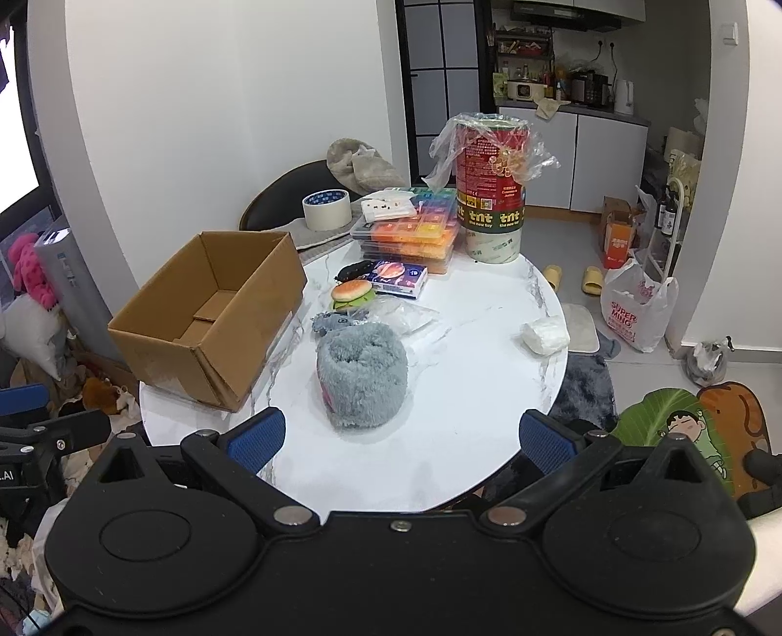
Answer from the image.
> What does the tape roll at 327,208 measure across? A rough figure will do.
8 cm.
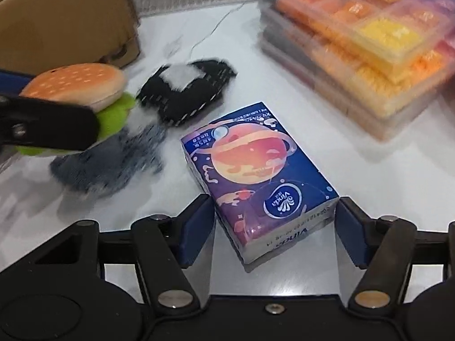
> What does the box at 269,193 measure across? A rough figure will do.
4 cm.
